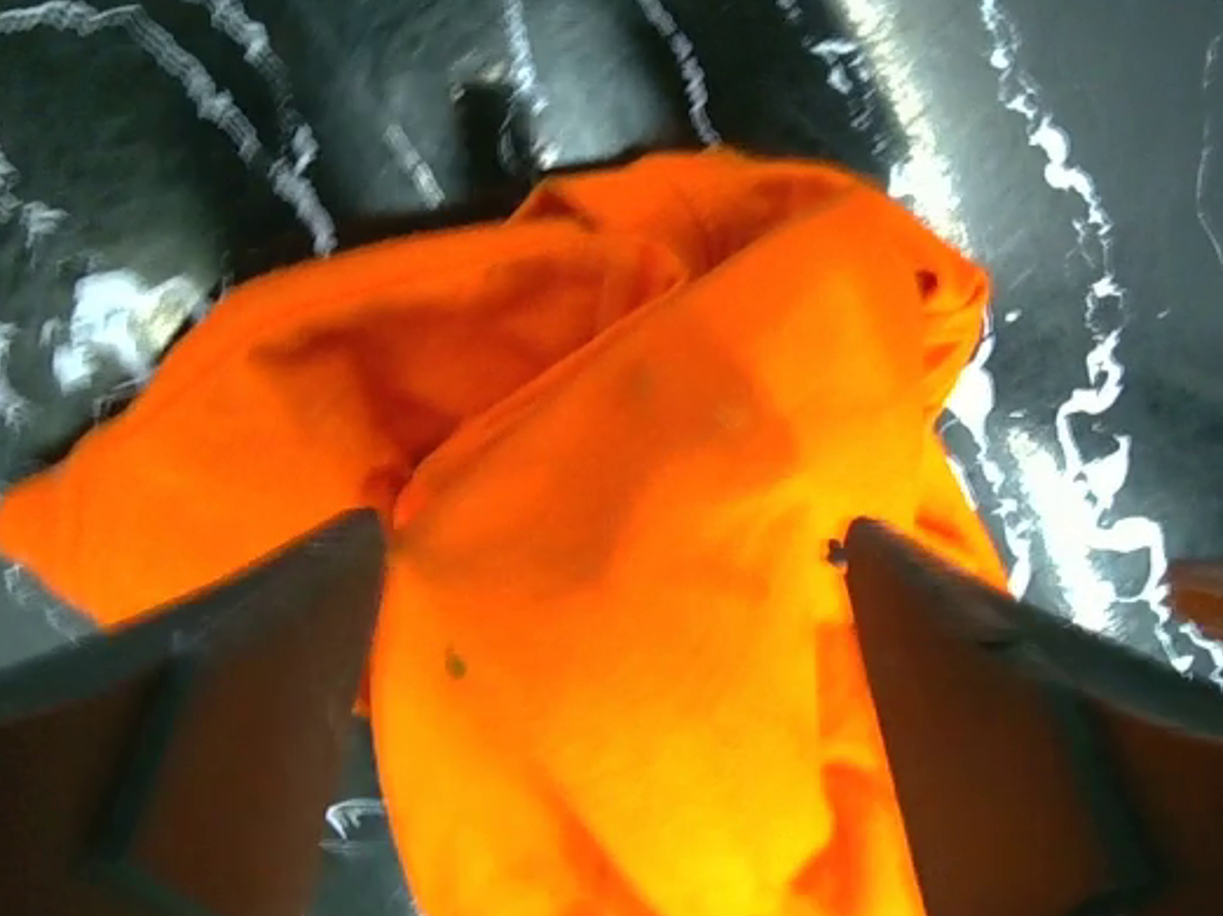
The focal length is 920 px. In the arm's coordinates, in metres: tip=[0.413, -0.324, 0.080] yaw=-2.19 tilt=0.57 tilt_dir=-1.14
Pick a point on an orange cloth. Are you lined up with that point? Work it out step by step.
Orange cloth: pixel (615, 408)
Spot straight below the gripper: (611, 519)
Gap right in the image: about 0.003 m
Gap up in the image: about 0.015 m
Image right, in the arm's axes = (cos(yaw), sin(yaw)) = (cos(-2.19), sin(-2.19)) = (-0.580, -0.814)
Image up, in the arm's axes = (-sin(yaw), cos(yaw)) = (0.814, -0.580)
Move = gap right * image right + gap up * image up = 0.003 * (-0.580, -0.814) + 0.015 * (0.814, -0.580) = (0.010, -0.011) m
Goal = tip + move = (0.413, -0.324) + (0.010, -0.011) = (0.423, -0.335) m
Length of the move = sqrt(0.010^2 + (-0.011)^2) = 0.015 m
Lined up (within 0.02 m)? 0.015 < 0.02, so yes
